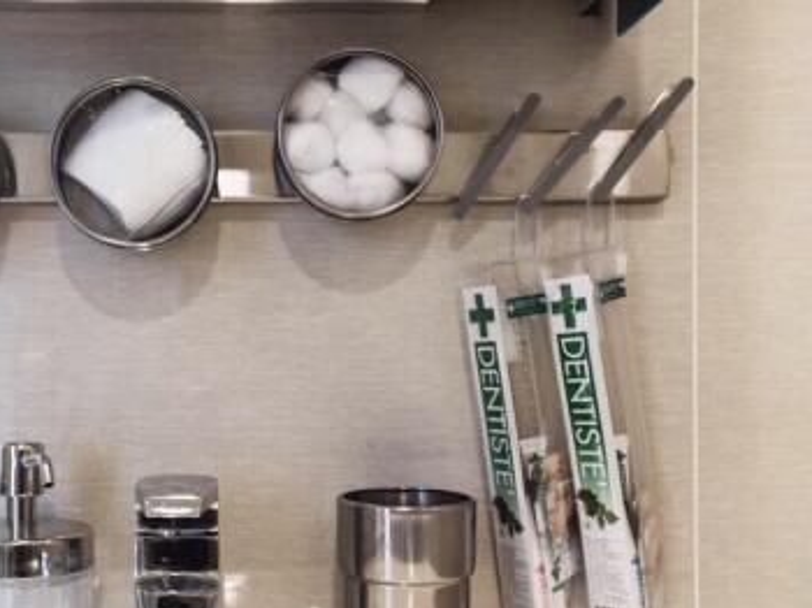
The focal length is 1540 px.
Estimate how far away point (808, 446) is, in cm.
86.0
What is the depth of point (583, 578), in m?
0.851
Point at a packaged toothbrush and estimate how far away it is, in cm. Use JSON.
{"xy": [604, 437], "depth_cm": 81.6}
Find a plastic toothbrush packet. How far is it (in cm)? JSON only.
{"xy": [523, 449], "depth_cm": 83.5}
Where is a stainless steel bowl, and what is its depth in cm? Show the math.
Location: (87, 200)
Edges: (117, 247), (133, 77)
Size in the image = √((133 − 117)² + (247 − 77)²) = 171 px
True size ≈ 9.2 cm
Distance = focal length × true size / size in the image = 1540 × 9.2 / 171 = 82.9 cm
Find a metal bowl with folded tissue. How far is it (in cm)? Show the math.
Location: (133, 163)
Edges: (114, 80), (151, 249)
Size in the image = √((151 − 114)² + (249 − 80)²) = 173 px
True size ≈ 9.3 cm
Distance = focal length × true size / size in the image = 1540 × 9.3 / 173 = 82.8 cm
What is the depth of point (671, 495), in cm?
86.2
